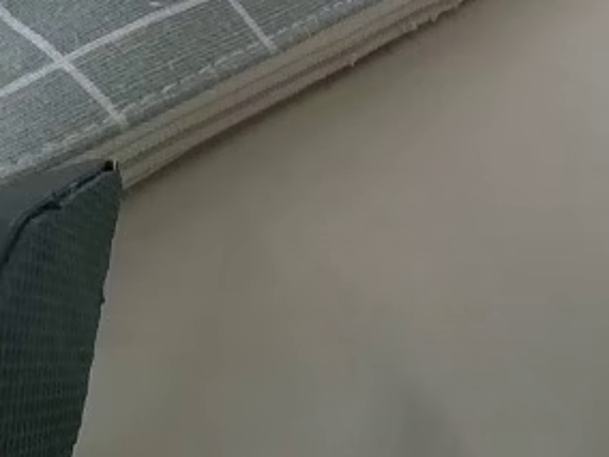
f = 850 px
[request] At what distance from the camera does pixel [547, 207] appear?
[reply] 18.3 centimetres
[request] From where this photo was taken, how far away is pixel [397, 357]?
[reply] 15.3 centimetres
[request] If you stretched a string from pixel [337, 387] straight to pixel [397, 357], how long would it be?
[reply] 1.3 centimetres
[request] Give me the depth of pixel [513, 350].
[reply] 15.5 centimetres
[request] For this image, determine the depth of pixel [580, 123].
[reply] 20.6 centimetres
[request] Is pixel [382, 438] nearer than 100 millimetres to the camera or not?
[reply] no
